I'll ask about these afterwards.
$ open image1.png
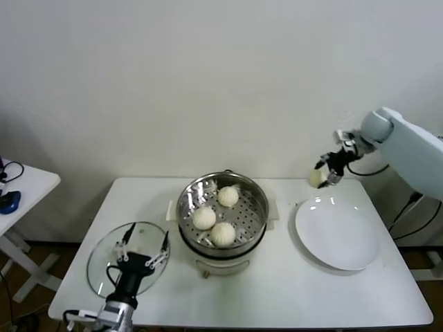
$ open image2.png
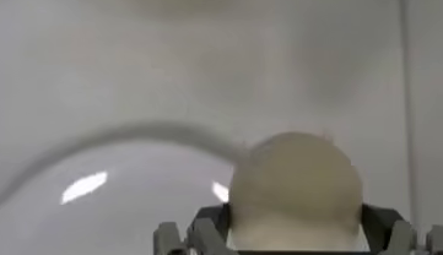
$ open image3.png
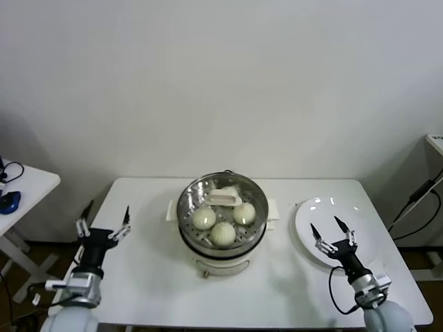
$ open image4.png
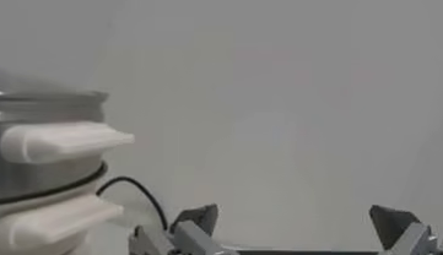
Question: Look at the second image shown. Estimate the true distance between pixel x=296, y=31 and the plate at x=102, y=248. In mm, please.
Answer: 309 millimetres

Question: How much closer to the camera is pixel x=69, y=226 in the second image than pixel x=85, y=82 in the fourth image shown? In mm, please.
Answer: 301 millimetres

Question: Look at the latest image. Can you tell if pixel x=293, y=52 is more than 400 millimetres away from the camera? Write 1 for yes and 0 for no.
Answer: 1

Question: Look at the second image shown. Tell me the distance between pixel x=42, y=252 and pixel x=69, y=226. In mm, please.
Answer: 32 millimetres

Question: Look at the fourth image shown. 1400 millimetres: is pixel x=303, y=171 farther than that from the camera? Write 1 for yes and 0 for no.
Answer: 0

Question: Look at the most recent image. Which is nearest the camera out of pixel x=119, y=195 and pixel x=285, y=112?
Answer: pixel x=285, y=112

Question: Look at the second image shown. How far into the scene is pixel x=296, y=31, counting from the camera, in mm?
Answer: 462 millimetres

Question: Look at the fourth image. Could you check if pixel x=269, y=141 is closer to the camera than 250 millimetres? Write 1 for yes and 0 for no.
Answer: 0

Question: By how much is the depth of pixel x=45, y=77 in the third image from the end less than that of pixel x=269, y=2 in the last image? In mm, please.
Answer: 132 millimetres

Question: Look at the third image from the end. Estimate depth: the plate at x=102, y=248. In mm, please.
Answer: 403 millimetres

